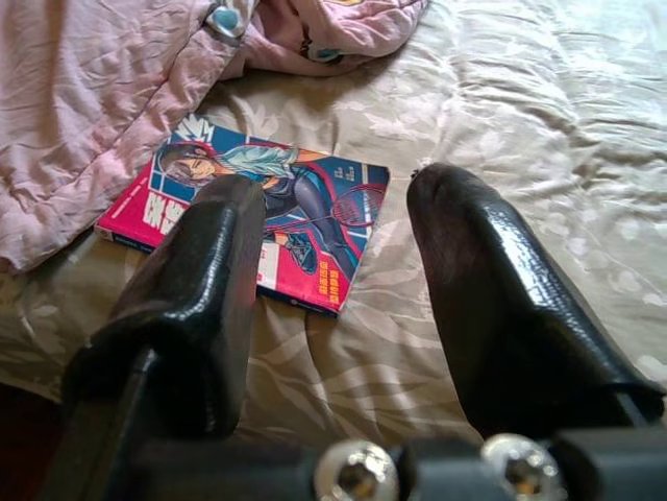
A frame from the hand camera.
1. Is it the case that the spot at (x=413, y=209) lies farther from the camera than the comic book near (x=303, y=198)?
no
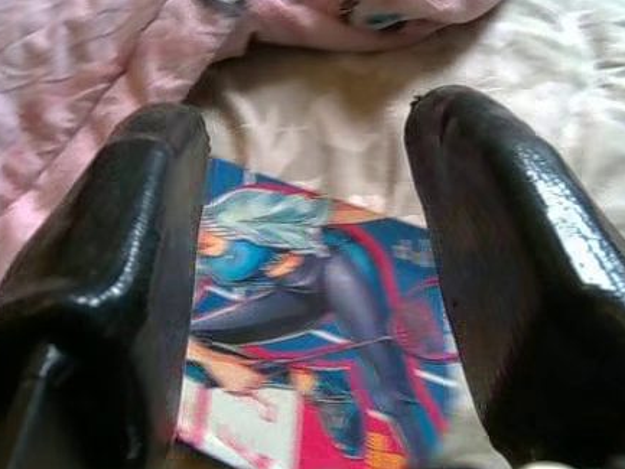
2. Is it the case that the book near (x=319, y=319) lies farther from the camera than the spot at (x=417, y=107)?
yes
